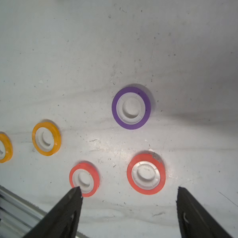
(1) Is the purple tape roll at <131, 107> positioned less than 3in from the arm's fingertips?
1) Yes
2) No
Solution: 2) No
